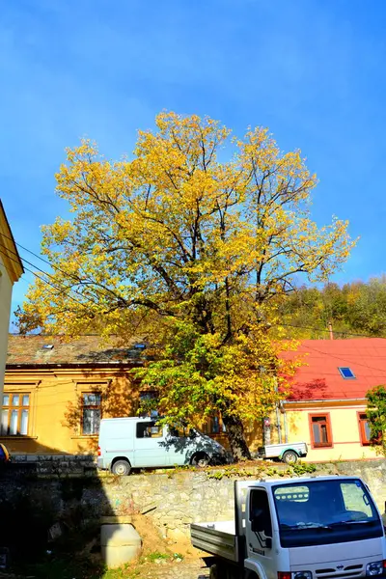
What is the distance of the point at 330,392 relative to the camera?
24266mm

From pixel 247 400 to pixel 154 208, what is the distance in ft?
26.1

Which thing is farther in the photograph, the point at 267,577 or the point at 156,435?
the point at 156,435

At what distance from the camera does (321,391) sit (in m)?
24.4

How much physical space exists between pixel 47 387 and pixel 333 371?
14.5m

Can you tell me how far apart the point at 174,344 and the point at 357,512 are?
11631 mm

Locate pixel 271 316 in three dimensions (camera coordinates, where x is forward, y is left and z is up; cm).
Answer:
(1923, -304, -103)

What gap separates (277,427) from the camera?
77.5ft

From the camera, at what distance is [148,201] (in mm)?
19172

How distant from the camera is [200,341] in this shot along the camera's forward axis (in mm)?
16438

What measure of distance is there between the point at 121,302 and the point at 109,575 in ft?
29.7

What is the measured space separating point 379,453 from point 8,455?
52.8ft

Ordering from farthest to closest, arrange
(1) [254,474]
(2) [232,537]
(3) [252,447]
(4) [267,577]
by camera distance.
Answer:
(3) [252,447] → (1) [254,474] → (2) [232,537] → (4) [267,577]

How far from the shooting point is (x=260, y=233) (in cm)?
1839

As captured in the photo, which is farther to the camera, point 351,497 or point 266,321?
point 266,321

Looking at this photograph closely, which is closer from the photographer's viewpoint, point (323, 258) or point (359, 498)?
point (359, 498)

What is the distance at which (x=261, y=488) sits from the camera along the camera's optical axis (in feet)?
23.8

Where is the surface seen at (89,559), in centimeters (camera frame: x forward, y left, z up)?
(1280, 267, -693)

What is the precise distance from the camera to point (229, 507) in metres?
15.4

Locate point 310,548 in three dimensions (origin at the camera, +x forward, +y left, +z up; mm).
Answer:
(6195, -1459, -3224)

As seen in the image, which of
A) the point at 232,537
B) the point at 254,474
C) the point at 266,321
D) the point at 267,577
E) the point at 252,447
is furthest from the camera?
the point at 252,447

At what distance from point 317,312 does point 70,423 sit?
33.1m

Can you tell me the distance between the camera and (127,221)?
59.3ft
